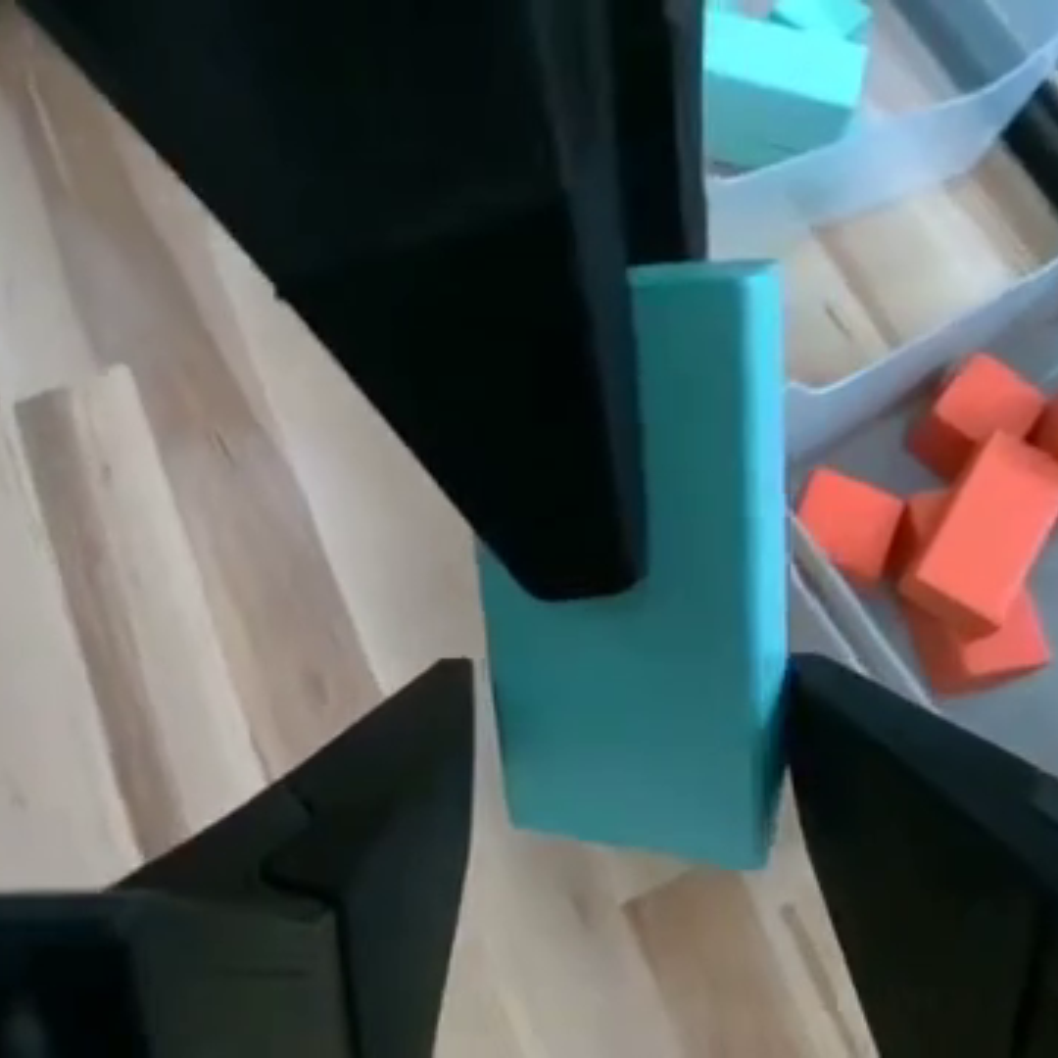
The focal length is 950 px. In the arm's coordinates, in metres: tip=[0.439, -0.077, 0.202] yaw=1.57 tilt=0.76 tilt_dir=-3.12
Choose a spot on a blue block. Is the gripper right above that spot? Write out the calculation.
Blue block: at (639, 674)
Spot straight below the gripper: (641, 692)
Error right in the picture ≈ -0.001 m
Error up in the picture ≈ -0.002 m
Picture right, in the arm's axes = (cos(yaw), sin(yaw)) = (cos(1.57), sin(1.57)) = (0.001, 1.000)
Picture up, in the arm's axes = (-sin(yaw), cos(yaw)) = (-1.000, 0.001)
Move = error right * picture right + error up * picture up = -0.001 * (0.001, 1.000) + (-0.002) * (-1.000, 0.001) = (0.002, -0.001) m
New position = tip + move = (0.439, -0.077) + (0.002, -0.001) = (0.441, -0.078) m
Length of the move = sqrt(0.002^2 + (-0.001)^2) = 0.002 m
Lined up (within 0.02 m)? 0.002 < 0.02, so yes
